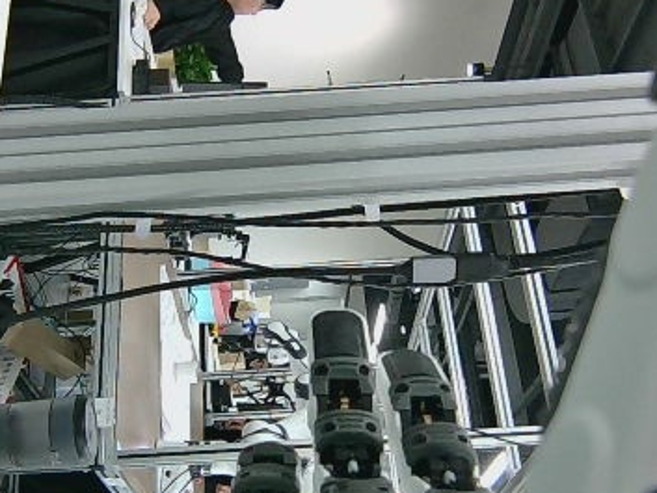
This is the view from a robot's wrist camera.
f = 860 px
Q1. distance from camera to the surface at x=648, y=242?
A1. 7.4 cm

Q2. Need depth of the surface at x=272, y=131 from the camera.
A2. 48.1 cm

Q3. the surface at x=144, y=160 further than 86 cm from cam
A3. No

Q4. Report the depth value at the surface at x=473, y=101.
A4. 49.5 cm

